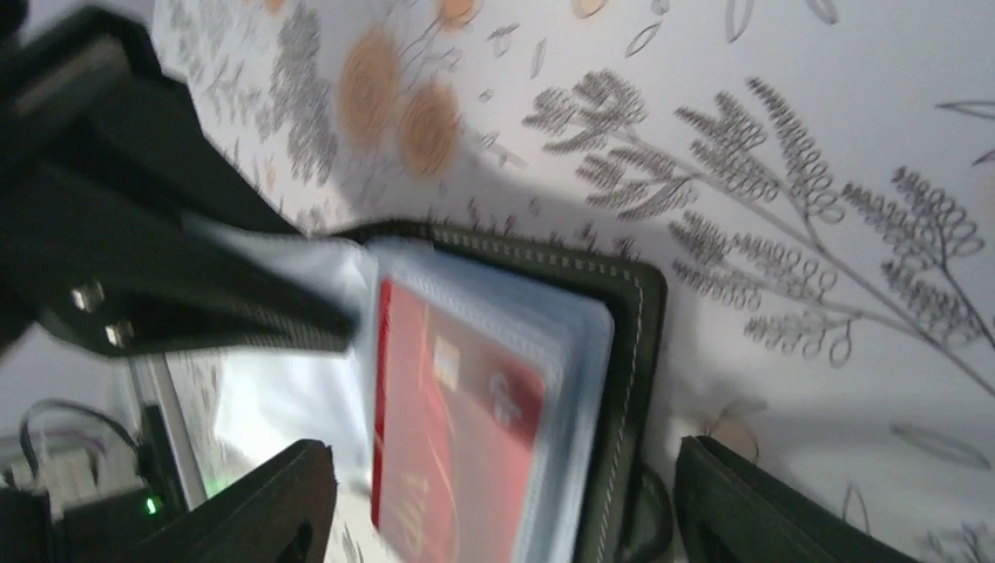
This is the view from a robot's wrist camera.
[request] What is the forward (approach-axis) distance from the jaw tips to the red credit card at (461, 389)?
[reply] 1.8 cm
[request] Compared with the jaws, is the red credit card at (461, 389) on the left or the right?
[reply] left
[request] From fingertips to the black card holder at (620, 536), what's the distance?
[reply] 3.3 cm
